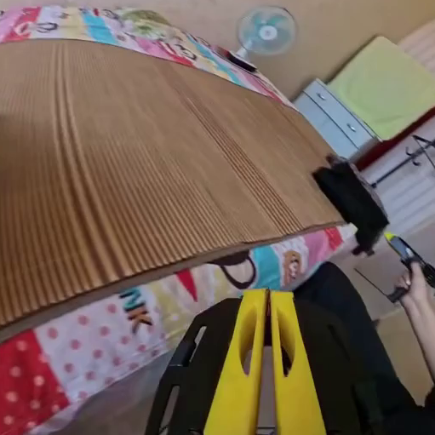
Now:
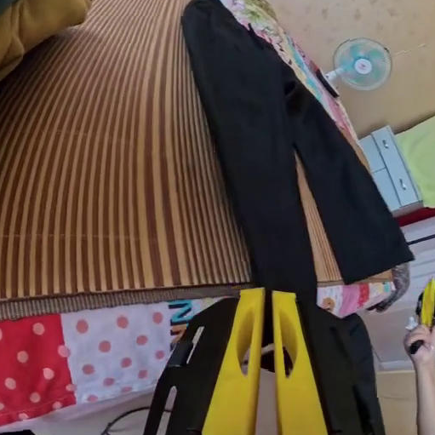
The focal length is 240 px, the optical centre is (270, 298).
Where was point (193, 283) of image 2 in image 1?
[136, 271]
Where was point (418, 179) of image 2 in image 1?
[364, 117]
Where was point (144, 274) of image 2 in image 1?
[91, 277]
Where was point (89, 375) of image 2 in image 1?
[72, 373]
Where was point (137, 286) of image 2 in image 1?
[87, 288]
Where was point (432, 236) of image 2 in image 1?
[397, 166]
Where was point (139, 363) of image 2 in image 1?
[109, 352]
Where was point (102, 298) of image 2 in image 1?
[62, 306]
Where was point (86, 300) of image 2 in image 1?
[50, 311]
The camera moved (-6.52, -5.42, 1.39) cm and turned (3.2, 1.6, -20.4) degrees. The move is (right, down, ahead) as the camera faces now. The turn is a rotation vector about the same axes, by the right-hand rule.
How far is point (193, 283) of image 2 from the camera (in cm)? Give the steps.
Match in image 1: (136, 271)
Lens distortion: too large to triangulate
Depth: about 23.1 cm
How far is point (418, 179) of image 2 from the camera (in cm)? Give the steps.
Match in image 1: (364, 117)
Lens distortion: too large to triangulate
Depth: about 201.3 cm
